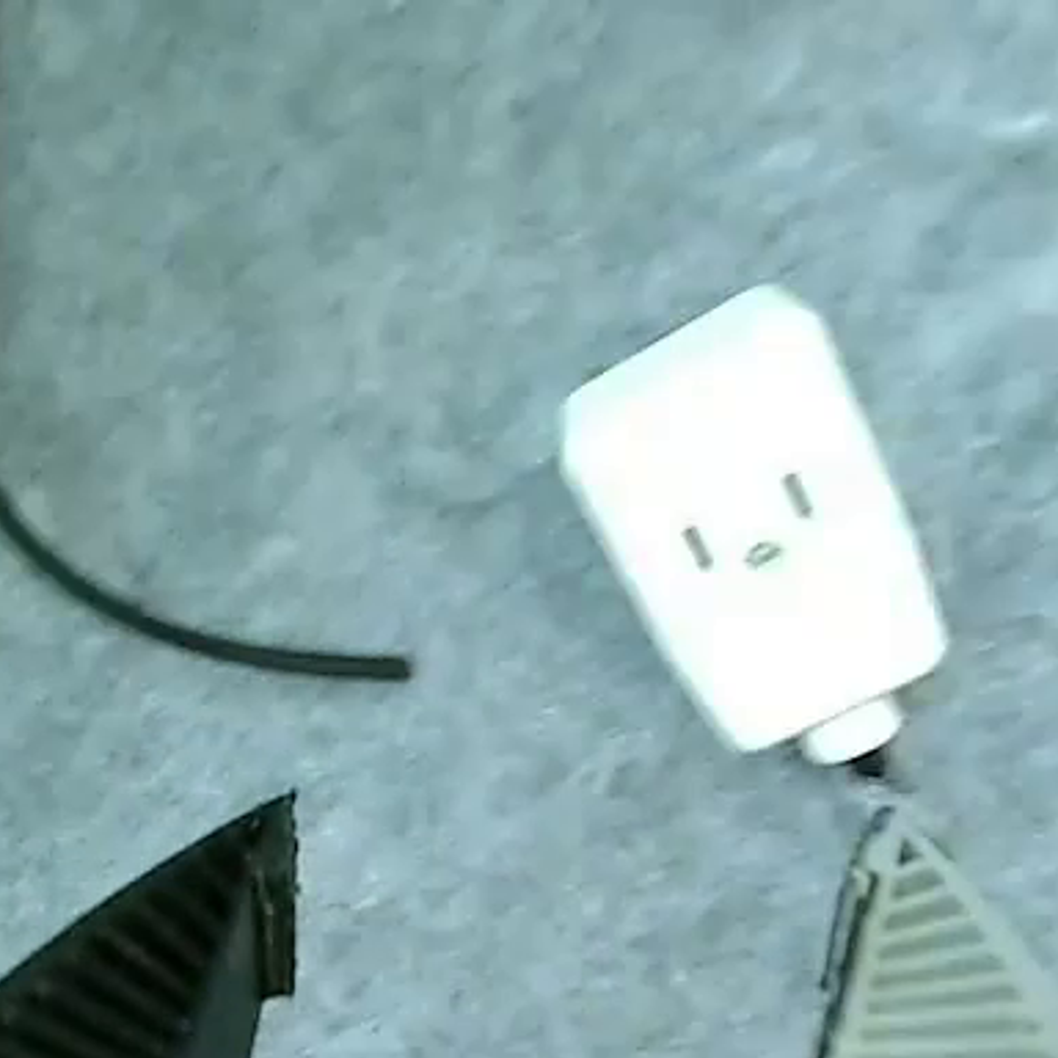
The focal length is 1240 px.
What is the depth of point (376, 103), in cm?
15.5
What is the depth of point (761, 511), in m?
0.143
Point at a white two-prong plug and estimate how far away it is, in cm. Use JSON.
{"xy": [725, 469], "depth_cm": 14.2}
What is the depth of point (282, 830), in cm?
12.3
